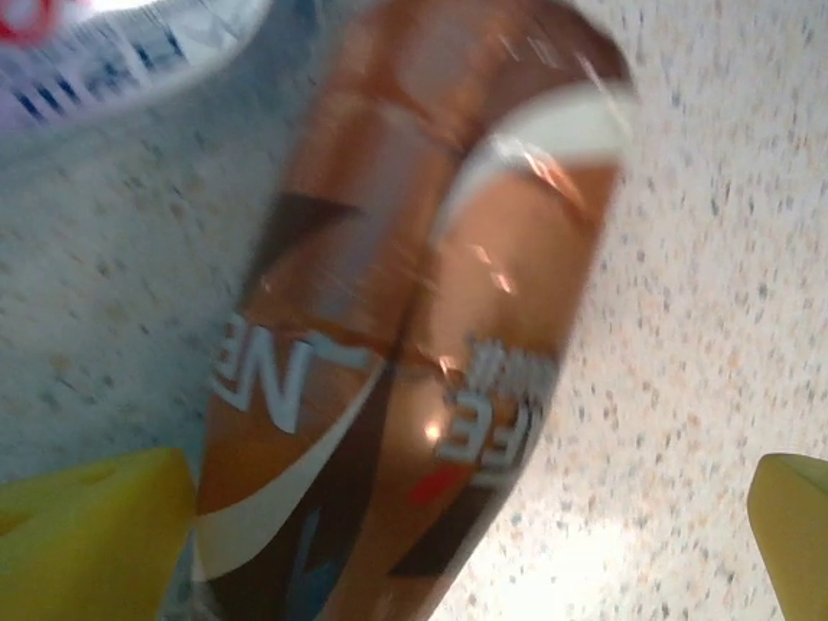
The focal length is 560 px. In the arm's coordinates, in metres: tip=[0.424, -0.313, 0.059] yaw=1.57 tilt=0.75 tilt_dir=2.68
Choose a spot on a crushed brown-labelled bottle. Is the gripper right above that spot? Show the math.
Crushed brown-labelled bottle: at (420, 320)
Spot straight below the gripper: (469, 480)
Gap right in the picture ~ -0.015 m
Gap up in the picture ~ 0.024 m
Picture right, in the arm's axes = (cos(yaw), sin(yaw)) = (cos(1.57), sin(1.57)) = (0.001, 1.000)
Picture up, in the arm's axes = (-sin(yaw), cos(yaw)) = (-1.000, 0.001)
Move = gap right * picture right + gap up * picture up = -0.015 * (0.001, 1.000) + 0.024 * (-1.000, 0.001) = (-0.024, -0.015) m
Target = tip + move = (0.424, -0.313) + (-0.024, -0.015) = (0.400, -0.328) m
Length of the move = sqrt((-0.024)**2 + (-0.015)**2) = 0.028 m
Lined up (within 0.02 m)? 0.028 >= 0.02, so no
